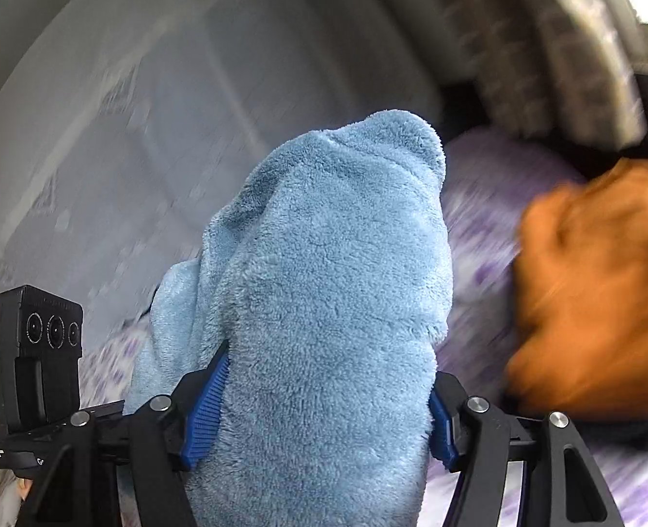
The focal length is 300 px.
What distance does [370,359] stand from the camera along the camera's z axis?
3.38 inches

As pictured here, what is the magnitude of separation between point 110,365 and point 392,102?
1028mm

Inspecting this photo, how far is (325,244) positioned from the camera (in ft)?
0.35

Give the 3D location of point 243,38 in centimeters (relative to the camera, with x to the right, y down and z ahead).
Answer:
(-18.9, -53.4, 54.1)

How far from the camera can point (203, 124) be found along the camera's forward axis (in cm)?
62.0

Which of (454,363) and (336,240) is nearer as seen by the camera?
(336,240)

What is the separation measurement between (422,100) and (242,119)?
0.43 metres

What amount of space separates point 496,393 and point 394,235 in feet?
0.66

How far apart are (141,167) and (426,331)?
0.83 m

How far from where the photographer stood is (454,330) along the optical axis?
291mm

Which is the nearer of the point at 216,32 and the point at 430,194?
the point at 430,194

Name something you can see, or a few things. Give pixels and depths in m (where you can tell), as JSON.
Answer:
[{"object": "white wardrobe", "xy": [125, 132], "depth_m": 0.625}, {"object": "orange cloth", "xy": [609, 287]}]

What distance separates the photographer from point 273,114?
2.028ft

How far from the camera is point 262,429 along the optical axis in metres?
0.08

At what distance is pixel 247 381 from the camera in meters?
0.09

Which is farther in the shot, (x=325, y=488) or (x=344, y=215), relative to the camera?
(x=344, y=215)

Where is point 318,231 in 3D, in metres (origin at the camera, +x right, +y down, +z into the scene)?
(-0.002, -0.012, 0.111)

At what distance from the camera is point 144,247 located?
2.578ft
